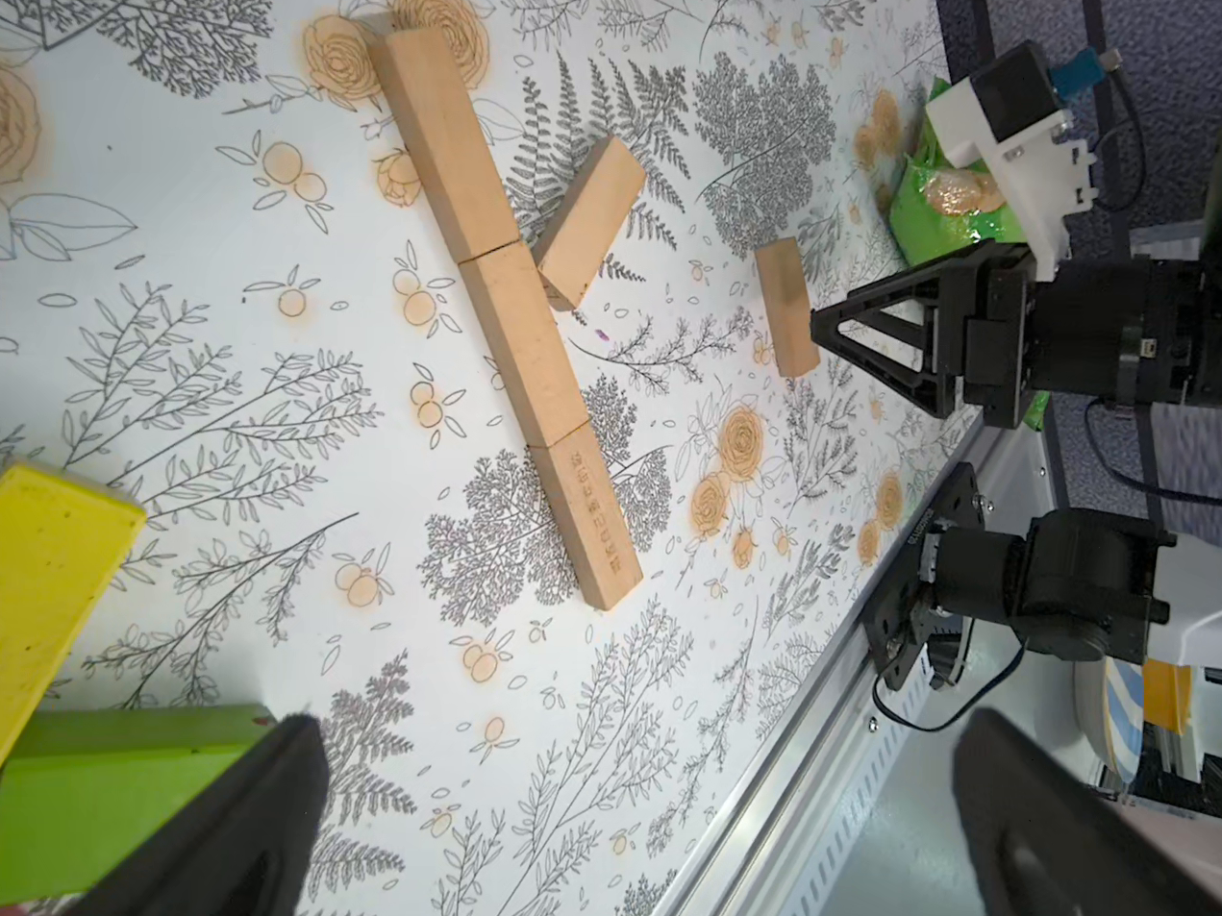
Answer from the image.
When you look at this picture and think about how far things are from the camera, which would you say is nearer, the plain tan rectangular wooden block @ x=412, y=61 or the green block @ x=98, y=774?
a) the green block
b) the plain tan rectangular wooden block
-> a
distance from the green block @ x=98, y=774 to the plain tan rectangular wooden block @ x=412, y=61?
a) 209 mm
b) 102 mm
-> a
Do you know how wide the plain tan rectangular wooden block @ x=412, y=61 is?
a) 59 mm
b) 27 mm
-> b
